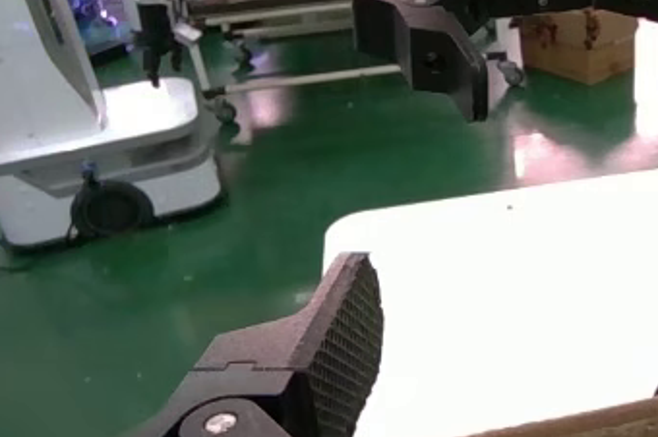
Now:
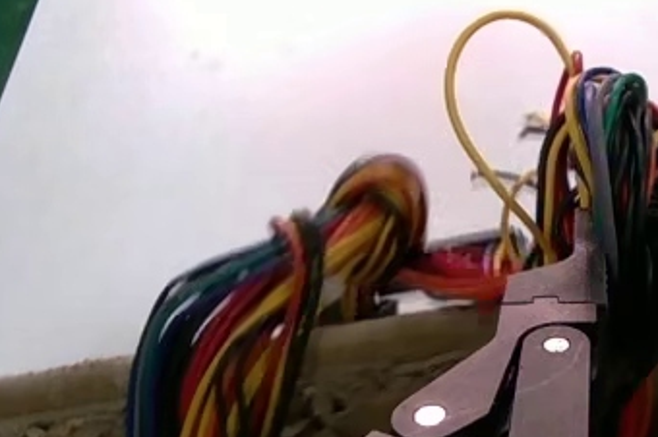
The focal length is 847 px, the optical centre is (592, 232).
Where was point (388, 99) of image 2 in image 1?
[595, 308]
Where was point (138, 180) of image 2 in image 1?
[435, 376]
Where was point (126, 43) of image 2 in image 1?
[397, 285]
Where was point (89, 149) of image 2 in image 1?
[394, 358]
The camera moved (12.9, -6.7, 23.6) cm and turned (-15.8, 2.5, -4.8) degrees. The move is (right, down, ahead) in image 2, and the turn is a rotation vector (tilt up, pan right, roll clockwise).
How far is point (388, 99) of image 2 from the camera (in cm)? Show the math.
Same point in image 1: (595, 308)
Lens distortion: small
Corrected for the turn = (595, 308) rotated by (15.8, -2.5, 4.8) degrees = (561, 71)
Parallax in x = 561 - 388 = 173 px
Pixels from centre = 561 - 592 = -31 px
Depth = (focal length * move right - pixels from centre * move ahead) / parallax = (847 * 12.9 - (-31) * 23.6) / 173 = (10926.3 - (-731.6)) / 173 = 11657.9 / 173 = 67.4 cm
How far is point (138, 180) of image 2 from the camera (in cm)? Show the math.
Same point in image 1: (435, 376)
Lens distortion: small
Corrected for the turn = (435, 376) rotated by (15.8, -2.5, 4.8) degrees = (396, 126)
Parallax in x = 396 - 138 = 258 px
Pixels from centre = 396 - 592 = -196 px
Depth = (focal length * move right - pixels from centre * move ahead) / parallax = (847 * 12.9 - (-196) * 23.6) / 258 = (10926.3 - (-4625.6)) / 258 = 15551.9 / 258 = 60.3 cm
